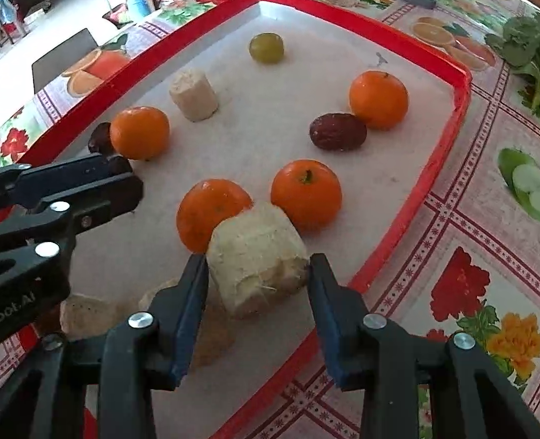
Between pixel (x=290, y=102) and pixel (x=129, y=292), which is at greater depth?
Pixel (x=290, y=102).
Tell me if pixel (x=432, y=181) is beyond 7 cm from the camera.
Yes.
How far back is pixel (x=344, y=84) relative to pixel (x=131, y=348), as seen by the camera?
12.6 cm.
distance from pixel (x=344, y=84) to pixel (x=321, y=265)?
14.1 cm.
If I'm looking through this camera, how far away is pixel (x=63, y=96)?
21.0 cm.
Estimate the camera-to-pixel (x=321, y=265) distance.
10.9 cm.
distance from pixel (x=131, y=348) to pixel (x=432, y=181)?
13.6 cm.
